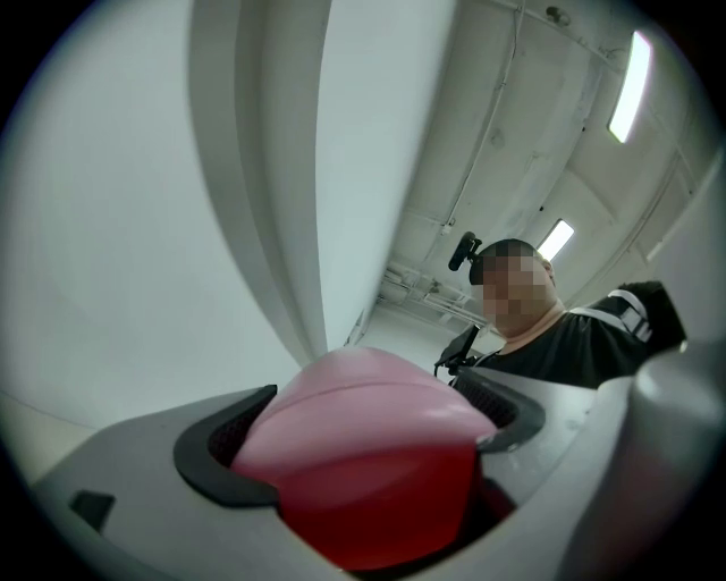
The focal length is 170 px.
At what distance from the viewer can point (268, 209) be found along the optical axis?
0.390 m

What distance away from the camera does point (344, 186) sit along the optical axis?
0.399m

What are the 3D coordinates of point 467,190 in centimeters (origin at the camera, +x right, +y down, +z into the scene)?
(104.7, -101.1, 145.6)

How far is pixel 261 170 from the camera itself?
12.23 inches

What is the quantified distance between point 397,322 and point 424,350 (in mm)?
608

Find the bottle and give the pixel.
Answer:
(363, 454)

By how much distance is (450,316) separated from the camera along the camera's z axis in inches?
102.16

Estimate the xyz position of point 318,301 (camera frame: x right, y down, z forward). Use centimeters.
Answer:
(-17.2, 4.6, 60.9)

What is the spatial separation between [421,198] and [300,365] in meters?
1.849

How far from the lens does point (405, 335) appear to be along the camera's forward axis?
260.3cm

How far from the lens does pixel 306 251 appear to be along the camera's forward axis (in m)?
0.445

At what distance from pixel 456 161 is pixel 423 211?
57.9cm

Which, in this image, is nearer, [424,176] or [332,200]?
[332,200]

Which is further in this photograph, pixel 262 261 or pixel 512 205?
pixel 512 205

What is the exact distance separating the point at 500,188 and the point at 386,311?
2.292 metres

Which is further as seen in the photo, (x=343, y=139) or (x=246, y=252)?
(x=246, y=252)

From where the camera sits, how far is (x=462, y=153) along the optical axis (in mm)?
1121

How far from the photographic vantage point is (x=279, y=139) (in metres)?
0.249
